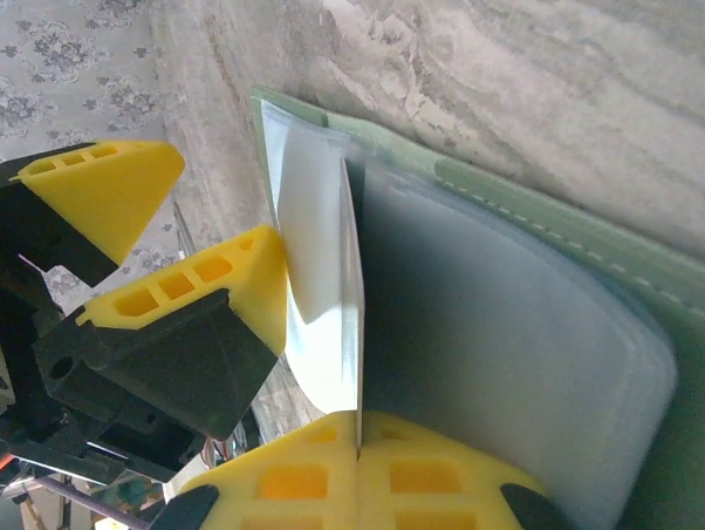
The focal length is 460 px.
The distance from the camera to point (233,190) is 25.2 centimetres.
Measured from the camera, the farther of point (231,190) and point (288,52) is point (231,190).
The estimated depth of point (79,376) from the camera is 11.2 centimetres.
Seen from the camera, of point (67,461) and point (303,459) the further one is point (67,461).
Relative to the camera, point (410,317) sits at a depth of 9.4 centimetres.
